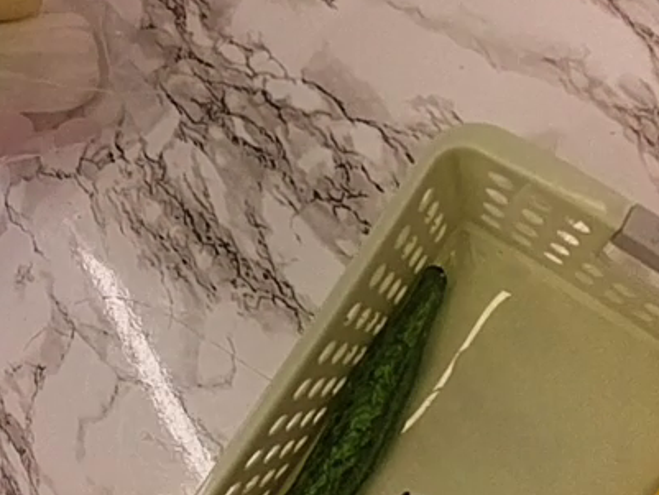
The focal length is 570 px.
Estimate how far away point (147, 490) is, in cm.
26.4
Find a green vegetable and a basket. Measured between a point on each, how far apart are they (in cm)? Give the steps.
Green vegetable: at (364, 421), depth ≈ 21.3 cm
Basket: at (600, 347), depth ≈ 21.7 cm
Gap in the image plane ≈ 10.5 cm
Depth gap = 21.7 - 21.3 = 0.4 cm
Total distance = √(gap in the image plane² + depth gap²) = √(10.5² + 0.4²) = 10.5 cm
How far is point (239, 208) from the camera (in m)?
0.278
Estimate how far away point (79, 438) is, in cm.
28.0
